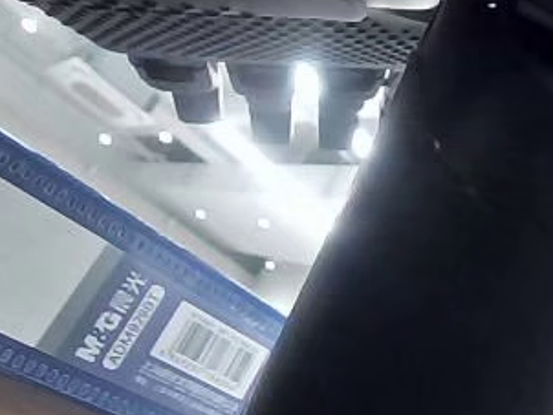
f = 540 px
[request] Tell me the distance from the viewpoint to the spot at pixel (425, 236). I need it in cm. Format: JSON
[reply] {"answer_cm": 4.6}
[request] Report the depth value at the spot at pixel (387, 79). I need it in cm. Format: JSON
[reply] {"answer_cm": 13.9}
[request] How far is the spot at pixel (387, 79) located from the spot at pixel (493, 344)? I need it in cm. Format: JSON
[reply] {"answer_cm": 10.5}
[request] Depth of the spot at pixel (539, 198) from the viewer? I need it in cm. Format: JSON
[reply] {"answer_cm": 4.2}
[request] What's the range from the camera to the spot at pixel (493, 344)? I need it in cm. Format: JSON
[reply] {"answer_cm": 4.4}
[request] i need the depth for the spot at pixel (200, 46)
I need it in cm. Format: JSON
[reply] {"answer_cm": 9.0}
